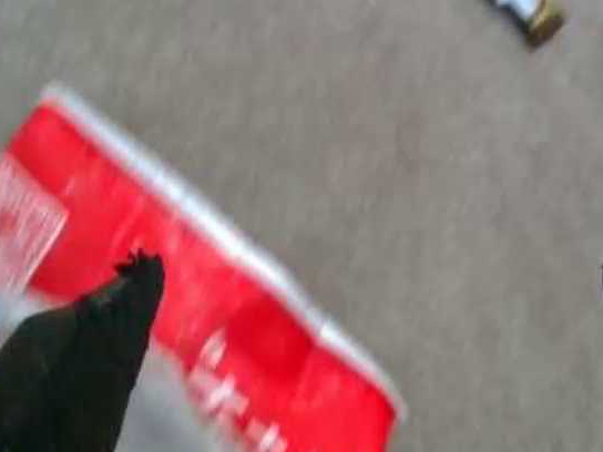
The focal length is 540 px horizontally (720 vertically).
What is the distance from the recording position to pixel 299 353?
0.639 feet

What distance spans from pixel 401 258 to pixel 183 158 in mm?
105

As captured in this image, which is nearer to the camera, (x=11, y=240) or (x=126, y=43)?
(x=11, y=240)

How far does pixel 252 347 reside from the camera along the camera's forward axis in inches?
7.33

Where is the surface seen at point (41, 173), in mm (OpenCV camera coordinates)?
(-84, -13, 184)

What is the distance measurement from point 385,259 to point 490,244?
0.07 m

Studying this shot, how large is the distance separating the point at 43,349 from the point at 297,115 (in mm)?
179

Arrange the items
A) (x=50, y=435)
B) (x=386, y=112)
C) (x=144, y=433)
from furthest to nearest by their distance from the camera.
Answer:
(x=386, y=112) > (x=144, y=433) > (x=50, y=435)

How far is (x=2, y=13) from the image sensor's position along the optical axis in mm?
211

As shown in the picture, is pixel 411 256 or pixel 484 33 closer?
pixel 411 256

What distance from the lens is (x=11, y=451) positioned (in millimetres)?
72

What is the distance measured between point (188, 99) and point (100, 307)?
0.469 feet

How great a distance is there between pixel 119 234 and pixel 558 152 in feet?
0.87

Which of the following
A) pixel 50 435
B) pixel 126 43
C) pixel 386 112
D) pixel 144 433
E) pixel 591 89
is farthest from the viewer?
pixel 591 89

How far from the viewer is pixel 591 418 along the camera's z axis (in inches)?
10.92

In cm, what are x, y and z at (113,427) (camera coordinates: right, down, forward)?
(-3.5, 2.8, 10.1)

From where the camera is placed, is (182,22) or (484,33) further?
(484,33)

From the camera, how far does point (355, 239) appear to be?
0.25 meters

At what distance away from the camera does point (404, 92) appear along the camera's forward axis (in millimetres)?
286

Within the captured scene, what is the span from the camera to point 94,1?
227 mm

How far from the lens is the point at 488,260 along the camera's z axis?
0.28m

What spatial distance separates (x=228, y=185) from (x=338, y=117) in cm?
6.5

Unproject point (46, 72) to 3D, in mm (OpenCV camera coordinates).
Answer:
(-95, -42, 211)
